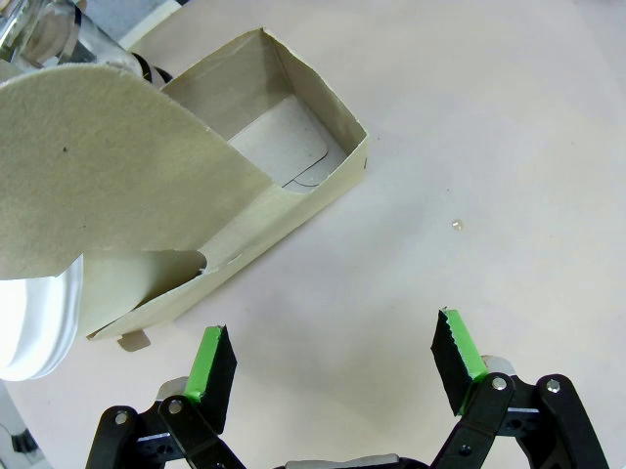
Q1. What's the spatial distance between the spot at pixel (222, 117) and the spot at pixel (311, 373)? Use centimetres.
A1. 18.7

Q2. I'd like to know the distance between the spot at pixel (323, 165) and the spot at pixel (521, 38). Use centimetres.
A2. 20.5

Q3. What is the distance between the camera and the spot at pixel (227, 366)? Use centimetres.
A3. 12.3

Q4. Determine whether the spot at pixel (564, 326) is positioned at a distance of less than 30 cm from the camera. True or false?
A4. true

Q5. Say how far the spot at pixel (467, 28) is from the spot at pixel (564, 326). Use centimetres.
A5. 24.6

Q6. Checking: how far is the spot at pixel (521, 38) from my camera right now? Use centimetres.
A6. 22.6

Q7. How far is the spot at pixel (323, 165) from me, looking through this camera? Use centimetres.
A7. 24.4

